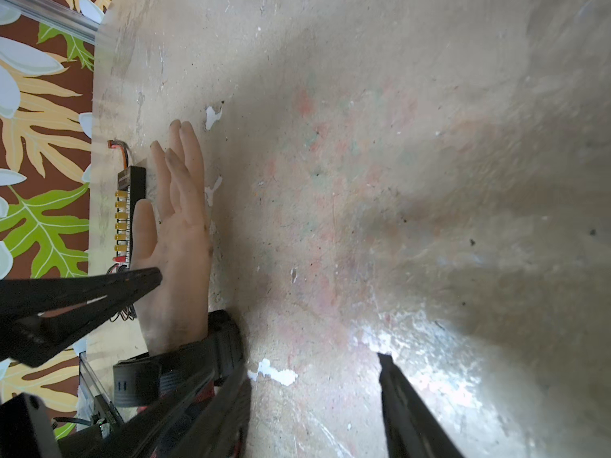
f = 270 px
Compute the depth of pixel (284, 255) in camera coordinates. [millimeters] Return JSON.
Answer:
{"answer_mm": 188}
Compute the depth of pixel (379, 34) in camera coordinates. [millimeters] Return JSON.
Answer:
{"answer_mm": 140}
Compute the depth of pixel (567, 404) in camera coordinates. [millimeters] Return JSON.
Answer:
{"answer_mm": 90}
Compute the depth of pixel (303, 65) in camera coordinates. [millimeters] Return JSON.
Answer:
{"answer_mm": 178}
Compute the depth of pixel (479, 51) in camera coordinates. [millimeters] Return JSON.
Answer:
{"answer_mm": 109}
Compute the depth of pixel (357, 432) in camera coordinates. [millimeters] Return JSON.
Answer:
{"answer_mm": 146}
